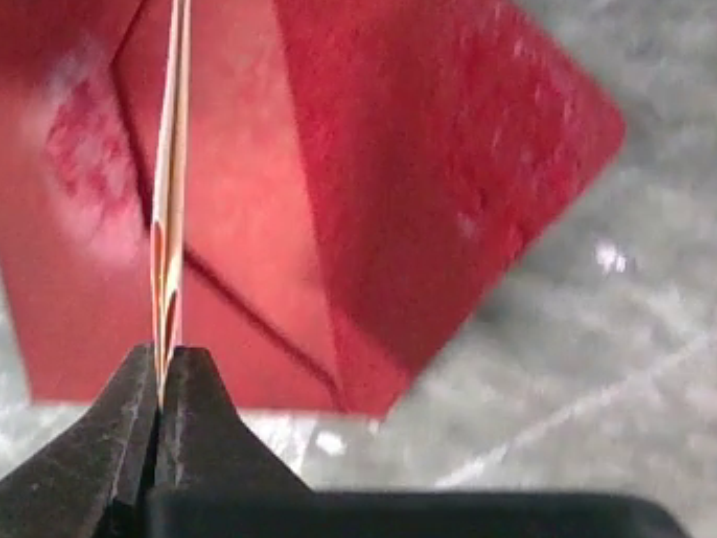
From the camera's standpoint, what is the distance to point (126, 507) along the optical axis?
0.080m

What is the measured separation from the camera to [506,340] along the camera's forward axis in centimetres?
23.4

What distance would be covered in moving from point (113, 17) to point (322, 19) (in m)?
0.059

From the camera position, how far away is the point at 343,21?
8.44 inches

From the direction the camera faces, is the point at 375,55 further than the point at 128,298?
No

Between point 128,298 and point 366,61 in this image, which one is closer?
point 366,61

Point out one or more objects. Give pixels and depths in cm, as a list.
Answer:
- letter (237, 151): 23.5 cm

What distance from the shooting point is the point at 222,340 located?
0.260 metres

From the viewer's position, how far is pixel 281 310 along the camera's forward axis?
249 mm

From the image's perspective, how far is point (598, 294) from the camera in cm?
22.2

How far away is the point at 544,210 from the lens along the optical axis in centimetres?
21.5

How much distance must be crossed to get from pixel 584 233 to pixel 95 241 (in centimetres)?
13.7

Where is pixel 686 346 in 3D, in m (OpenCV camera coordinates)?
(0.073, 0.017, 0.221)

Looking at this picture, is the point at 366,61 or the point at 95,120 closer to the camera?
the point at 366,61

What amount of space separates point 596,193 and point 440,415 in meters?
0.073

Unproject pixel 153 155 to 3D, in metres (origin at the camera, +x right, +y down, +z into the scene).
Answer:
(-0.056, -0.031, 0.243)

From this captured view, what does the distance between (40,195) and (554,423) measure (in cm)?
15.9

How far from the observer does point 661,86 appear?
0.201 meters
